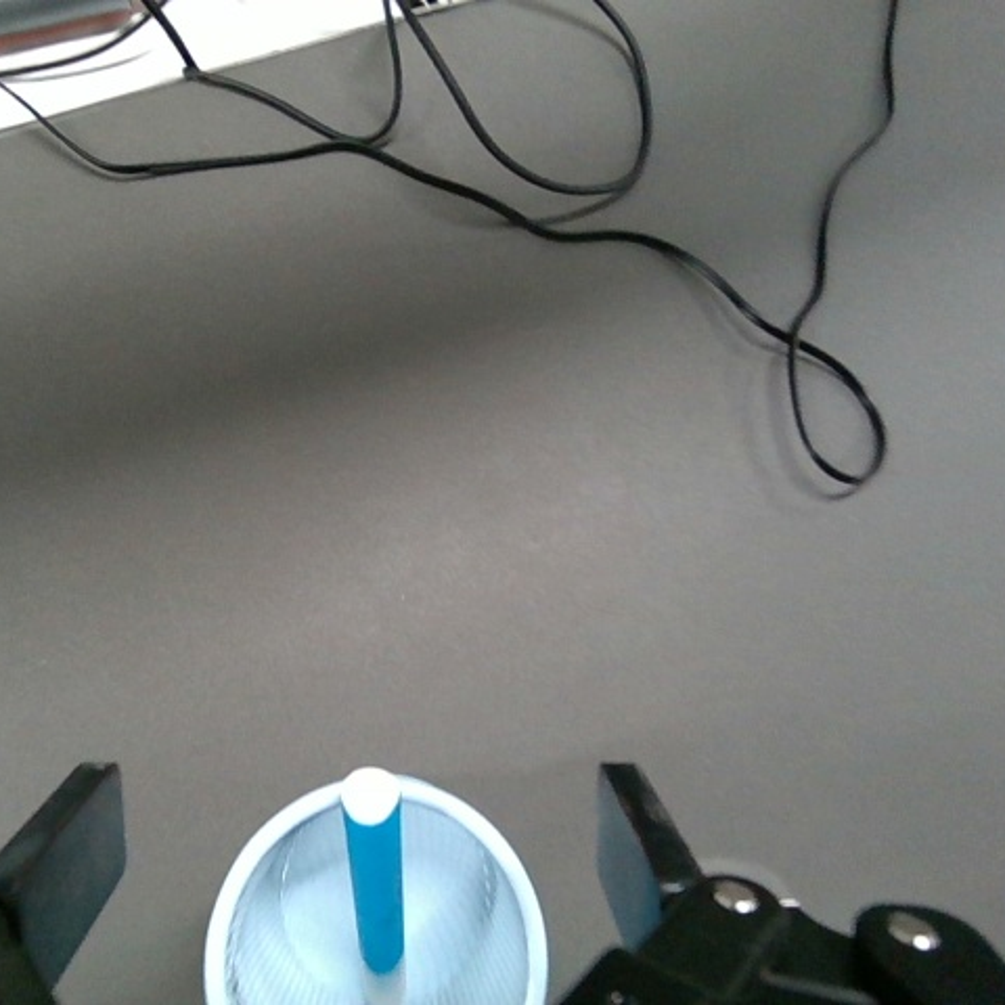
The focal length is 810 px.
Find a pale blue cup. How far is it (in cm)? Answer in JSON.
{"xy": [237, 922], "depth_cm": 21.3}
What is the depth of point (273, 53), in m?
0.43
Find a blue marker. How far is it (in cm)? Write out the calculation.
Pixel: (373, 892)
Edges: (351, 873), (403, 871)
Size in the image = √((403 - 351)² + (873 - 871)²) = 52 px
True size ≈ 1.4 cm
Depth = focal length · true size / size in the image = 810 · 1.4 / 52 = 21.8 cm
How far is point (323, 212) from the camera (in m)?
0.40
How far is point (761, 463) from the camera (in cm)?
36.2
